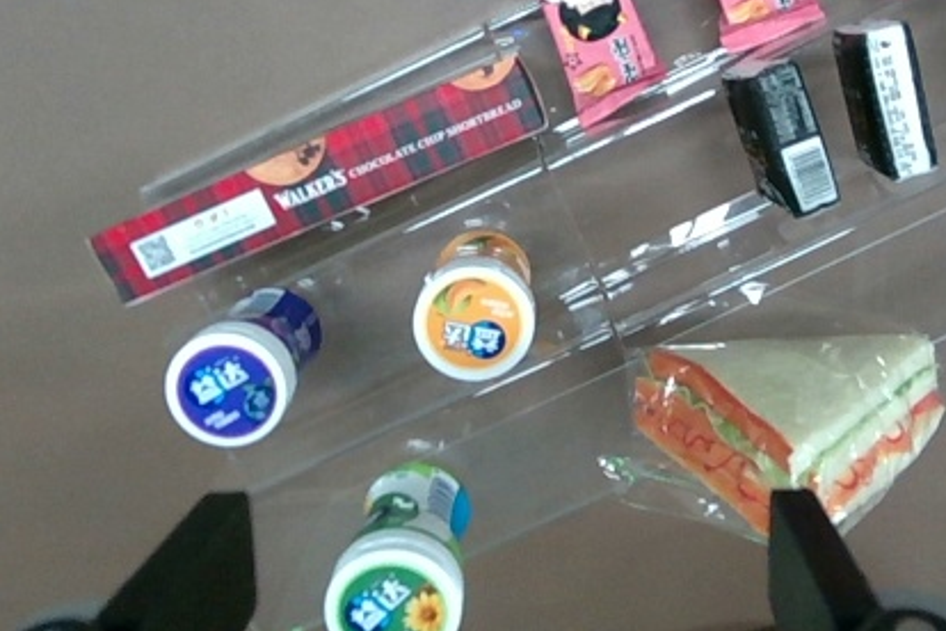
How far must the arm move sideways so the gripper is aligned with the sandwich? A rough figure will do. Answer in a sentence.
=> The TCP must translate sideways to align with the sandwich, by 0.11 m right.
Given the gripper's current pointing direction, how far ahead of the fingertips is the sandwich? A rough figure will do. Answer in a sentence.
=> Only counting the approach direction, the sandwich is forward of the fingertip plane by 0.18 m.
